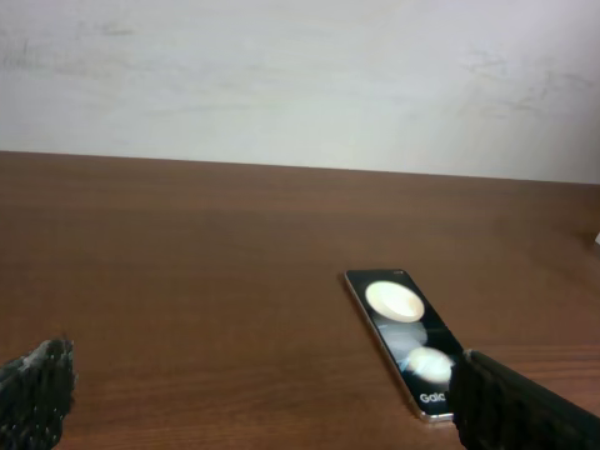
Measured in 3D, the distance from the surface at (320,328) to the surface at (471,206) is 15.6 in.
The straight-line distance between the surface at (291,410) and the surface at (140,214) is 11.3 in.
Of the surface at (320,328) and the surface at (109,389), the one with the larger depth is the surface at (320,328).
In this image, the depth of the surface at (291,410) is roughly 11.0 in.
The surface at (471,206) is at a depth of 25.4 in.
